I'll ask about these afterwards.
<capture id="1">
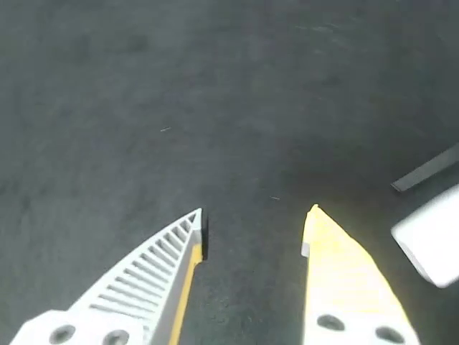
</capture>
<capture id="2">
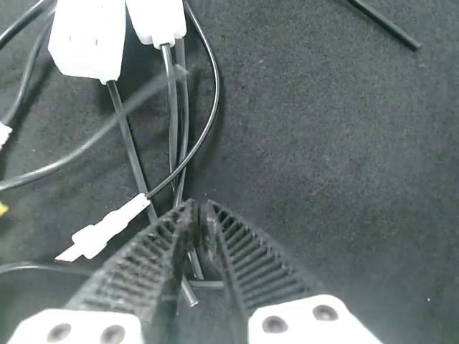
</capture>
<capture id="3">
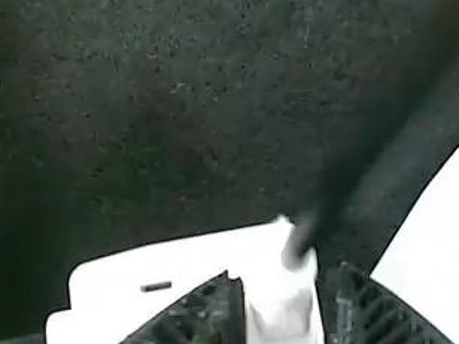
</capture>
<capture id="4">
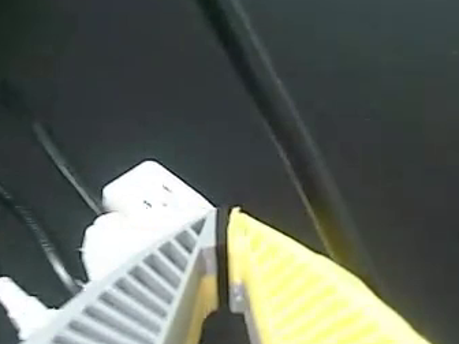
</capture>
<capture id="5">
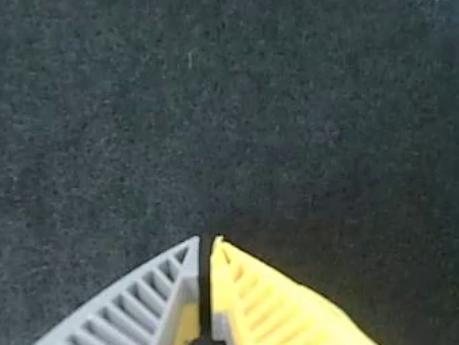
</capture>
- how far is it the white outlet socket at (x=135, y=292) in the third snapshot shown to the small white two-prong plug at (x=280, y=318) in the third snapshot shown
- 1.2 inches.
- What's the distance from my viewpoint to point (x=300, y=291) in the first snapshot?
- 7.6 inches.
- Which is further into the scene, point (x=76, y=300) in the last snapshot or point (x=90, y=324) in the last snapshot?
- Point (x=76, y=300) in the last snapshot.
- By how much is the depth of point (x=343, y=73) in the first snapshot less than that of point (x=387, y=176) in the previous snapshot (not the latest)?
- 5.9 inches.
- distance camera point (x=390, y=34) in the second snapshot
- 7.2 inches.
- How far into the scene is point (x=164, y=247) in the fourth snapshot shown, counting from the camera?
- 4.5 inches.
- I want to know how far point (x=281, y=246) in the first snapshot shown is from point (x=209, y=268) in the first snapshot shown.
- 1.7 inches.
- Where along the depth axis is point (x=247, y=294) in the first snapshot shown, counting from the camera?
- 7.6 inches.
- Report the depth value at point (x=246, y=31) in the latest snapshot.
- 5.4 inches.
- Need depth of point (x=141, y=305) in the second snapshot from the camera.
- 3.2 inches.
